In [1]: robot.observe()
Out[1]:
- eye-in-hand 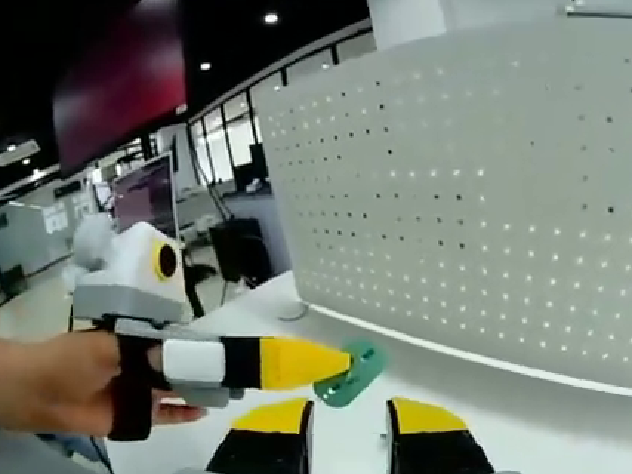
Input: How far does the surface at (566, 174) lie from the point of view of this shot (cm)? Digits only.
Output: 19.9
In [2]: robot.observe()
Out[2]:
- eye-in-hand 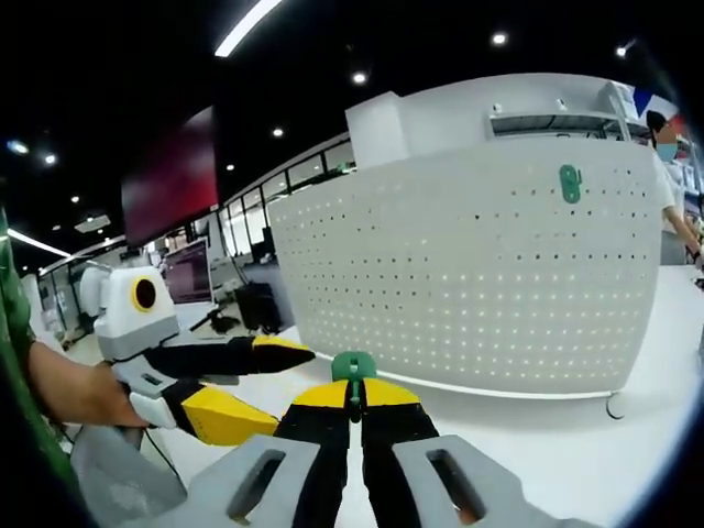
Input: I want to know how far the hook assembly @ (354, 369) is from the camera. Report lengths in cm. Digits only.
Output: 12.5
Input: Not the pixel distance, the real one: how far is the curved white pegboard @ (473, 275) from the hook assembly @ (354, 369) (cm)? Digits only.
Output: 22.1
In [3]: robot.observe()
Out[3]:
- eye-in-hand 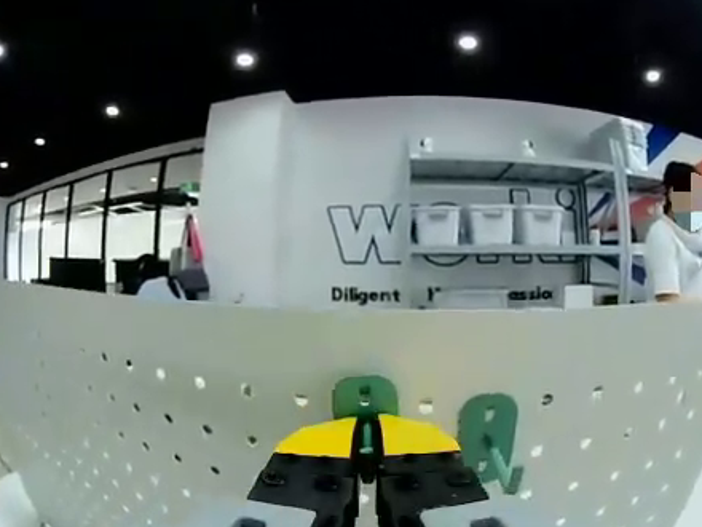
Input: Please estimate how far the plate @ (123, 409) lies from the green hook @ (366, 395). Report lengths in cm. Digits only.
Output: 14.9
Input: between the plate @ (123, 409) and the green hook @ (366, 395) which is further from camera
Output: plate
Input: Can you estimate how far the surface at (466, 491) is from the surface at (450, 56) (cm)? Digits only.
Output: 299.3
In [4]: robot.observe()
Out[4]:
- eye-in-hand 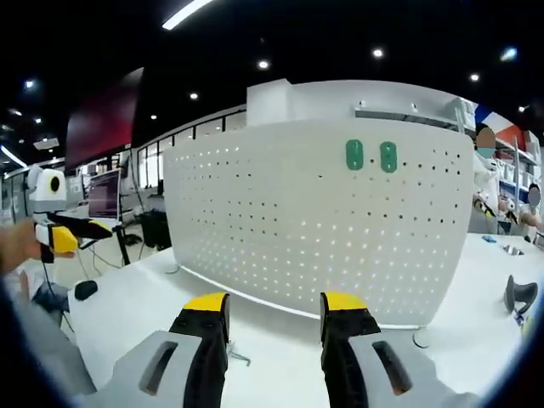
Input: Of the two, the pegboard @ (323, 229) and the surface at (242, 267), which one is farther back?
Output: surface at (242, 267)
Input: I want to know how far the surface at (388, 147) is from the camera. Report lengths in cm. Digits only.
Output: 20.8
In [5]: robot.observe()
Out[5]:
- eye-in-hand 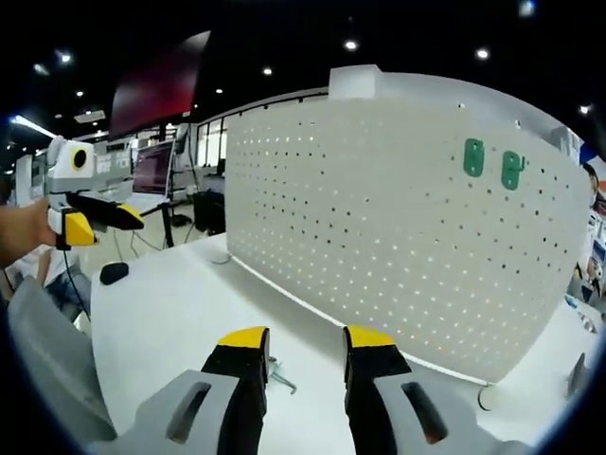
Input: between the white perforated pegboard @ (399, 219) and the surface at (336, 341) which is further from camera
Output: surface at (336, 341)
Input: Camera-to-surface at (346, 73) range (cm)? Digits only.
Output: 208.5
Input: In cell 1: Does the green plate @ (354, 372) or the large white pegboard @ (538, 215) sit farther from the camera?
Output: large white pegboard
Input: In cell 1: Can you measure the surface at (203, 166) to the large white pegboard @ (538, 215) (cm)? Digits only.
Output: 619.2
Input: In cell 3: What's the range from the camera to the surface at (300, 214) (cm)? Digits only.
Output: 265.9
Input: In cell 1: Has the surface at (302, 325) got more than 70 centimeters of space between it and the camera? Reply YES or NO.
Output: NO
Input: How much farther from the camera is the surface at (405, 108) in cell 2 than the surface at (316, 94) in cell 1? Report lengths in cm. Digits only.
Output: 195.5
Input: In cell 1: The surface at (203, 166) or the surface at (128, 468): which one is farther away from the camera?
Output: surface at (203, 166)
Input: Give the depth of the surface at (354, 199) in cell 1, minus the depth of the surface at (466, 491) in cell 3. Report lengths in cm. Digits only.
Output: 33.5
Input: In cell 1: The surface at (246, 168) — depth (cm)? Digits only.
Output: 294.2
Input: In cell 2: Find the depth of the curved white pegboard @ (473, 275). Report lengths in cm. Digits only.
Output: 27.5
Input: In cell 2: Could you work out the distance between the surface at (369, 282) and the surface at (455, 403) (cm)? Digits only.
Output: 25.1
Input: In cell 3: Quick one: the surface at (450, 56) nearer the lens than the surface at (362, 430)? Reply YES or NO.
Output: NO
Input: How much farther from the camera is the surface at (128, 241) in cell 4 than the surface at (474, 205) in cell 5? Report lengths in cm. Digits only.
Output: 213.5
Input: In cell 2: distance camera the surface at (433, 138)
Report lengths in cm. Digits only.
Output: 228.1
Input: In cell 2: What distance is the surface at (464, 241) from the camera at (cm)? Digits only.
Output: 27.0
